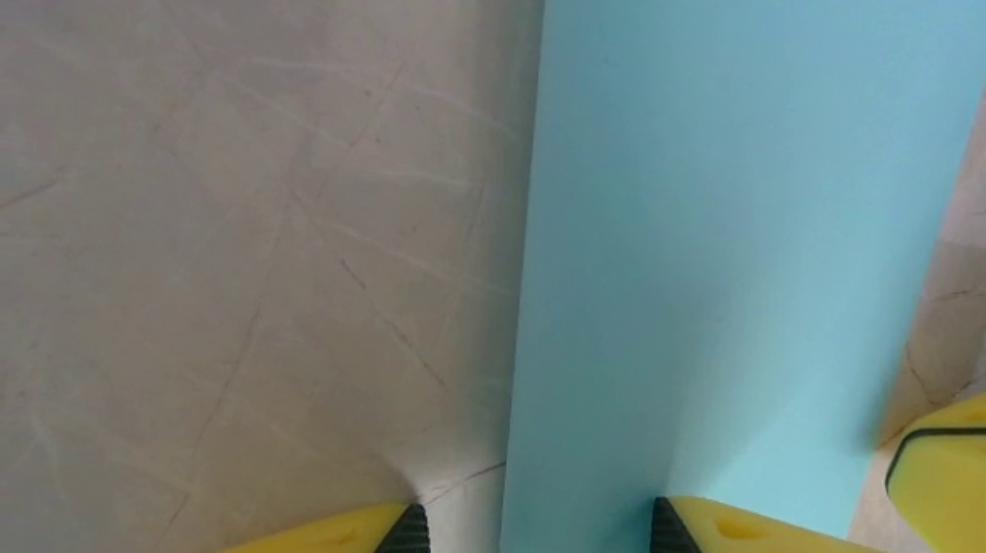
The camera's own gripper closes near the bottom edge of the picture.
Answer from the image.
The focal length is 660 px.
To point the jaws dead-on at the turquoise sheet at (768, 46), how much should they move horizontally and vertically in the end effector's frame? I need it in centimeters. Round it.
3 cm right; 6 cm up
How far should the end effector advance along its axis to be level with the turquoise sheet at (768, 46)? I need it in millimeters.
~24 mm
